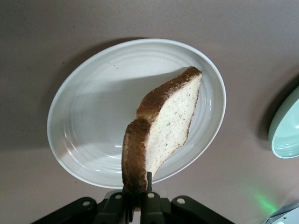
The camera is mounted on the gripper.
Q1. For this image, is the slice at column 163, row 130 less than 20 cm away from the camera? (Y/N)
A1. Y

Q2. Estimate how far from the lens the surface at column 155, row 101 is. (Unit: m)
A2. 0.137 m

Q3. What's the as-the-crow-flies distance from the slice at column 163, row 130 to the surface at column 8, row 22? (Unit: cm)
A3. 14.7 cm

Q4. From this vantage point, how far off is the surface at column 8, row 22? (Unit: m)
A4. 0.139 m

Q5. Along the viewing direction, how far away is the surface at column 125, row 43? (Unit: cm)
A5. 15.4 cm

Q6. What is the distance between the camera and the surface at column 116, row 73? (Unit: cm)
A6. 17.8 cm

